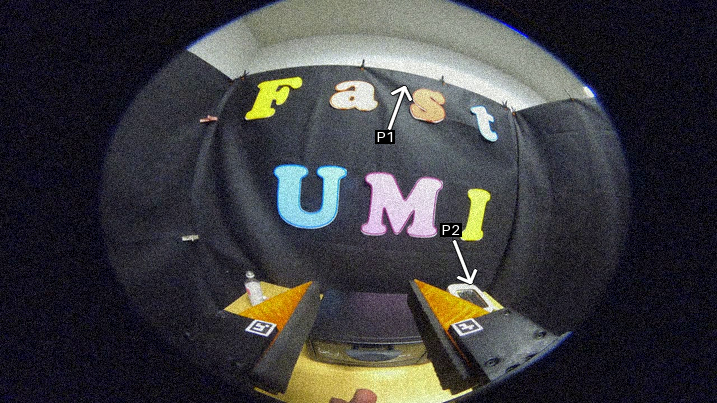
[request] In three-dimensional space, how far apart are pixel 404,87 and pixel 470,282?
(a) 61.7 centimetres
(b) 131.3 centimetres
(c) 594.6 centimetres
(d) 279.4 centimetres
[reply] (b) 131.3 centimetres
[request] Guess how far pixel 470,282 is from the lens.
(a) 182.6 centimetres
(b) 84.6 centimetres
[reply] (b) 84.6 centimetres
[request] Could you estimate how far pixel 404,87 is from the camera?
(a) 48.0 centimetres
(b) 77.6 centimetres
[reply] (b) 77.6 centimetres
